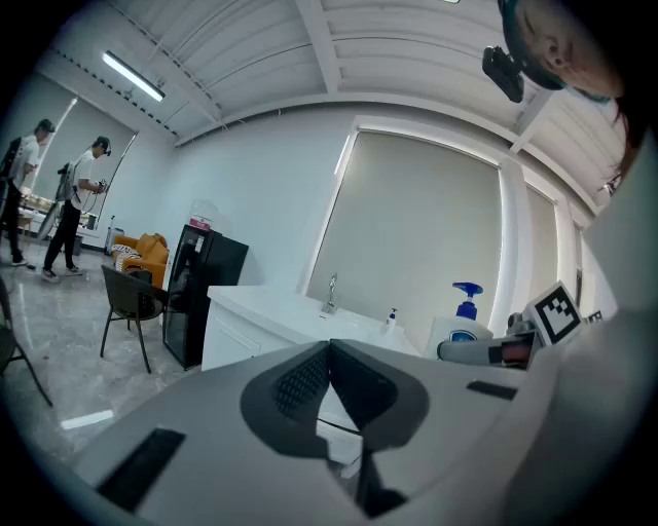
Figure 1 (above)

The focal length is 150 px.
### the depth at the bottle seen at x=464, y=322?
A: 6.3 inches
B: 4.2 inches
A

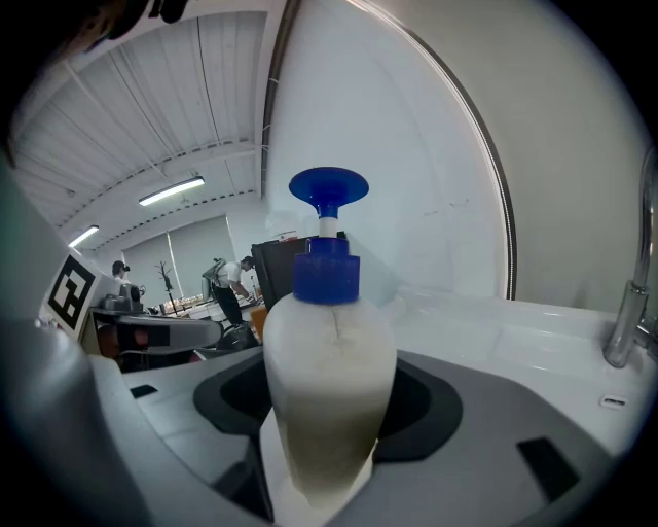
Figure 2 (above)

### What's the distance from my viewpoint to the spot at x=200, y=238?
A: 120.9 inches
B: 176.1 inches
A

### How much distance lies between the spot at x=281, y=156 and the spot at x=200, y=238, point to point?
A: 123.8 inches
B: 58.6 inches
A

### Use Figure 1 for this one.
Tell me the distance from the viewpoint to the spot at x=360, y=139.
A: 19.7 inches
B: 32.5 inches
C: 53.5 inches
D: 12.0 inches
C

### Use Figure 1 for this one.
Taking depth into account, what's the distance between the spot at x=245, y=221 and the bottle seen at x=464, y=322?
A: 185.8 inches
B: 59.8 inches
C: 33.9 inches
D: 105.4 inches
B

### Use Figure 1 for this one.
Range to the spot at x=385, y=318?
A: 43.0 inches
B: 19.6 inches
A

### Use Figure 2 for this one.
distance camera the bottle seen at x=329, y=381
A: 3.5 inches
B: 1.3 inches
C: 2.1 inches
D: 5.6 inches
C

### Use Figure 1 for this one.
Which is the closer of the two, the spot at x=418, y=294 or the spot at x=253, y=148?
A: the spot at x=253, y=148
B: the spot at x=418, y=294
B

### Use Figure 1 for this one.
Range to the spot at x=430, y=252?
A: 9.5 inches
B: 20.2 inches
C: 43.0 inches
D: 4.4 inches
C

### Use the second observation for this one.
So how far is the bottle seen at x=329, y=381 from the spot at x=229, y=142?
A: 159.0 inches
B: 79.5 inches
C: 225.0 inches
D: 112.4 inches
D

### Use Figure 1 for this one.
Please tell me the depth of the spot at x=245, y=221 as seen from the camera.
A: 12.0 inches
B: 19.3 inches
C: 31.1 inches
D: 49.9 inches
D

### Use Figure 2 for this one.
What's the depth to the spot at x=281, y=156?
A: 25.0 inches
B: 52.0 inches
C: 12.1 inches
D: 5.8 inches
B

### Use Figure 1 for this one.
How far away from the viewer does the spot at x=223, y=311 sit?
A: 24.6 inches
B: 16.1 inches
A

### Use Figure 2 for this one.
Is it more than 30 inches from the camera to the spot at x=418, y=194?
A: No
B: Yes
A

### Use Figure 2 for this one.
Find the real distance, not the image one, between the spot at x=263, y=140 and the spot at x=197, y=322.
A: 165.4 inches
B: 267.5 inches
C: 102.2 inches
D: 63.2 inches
C

